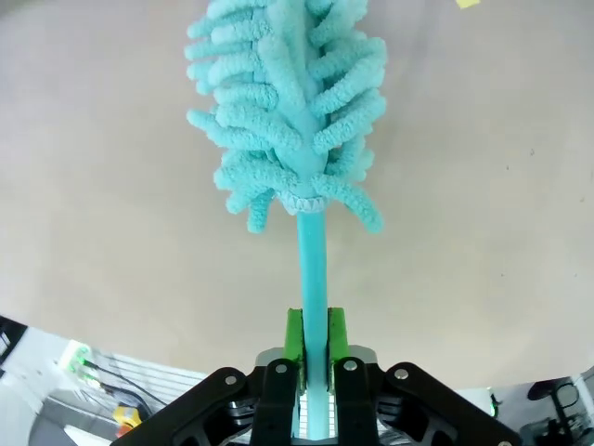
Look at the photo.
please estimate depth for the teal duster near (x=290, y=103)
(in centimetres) 9.5
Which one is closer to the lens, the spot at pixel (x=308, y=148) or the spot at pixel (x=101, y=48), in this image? spot at pixel (x=308, y=148)
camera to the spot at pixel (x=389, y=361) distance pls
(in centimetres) 32.6
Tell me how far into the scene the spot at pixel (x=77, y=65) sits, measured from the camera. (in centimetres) 20.4
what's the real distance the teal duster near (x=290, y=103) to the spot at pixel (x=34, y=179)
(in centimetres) 30.4
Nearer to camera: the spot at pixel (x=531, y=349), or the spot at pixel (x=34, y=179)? spot at pixel (x=34, y=179)
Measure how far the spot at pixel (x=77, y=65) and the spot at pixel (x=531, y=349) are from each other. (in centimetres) 54.0
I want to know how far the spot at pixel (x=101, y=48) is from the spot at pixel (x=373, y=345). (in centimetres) 35.8
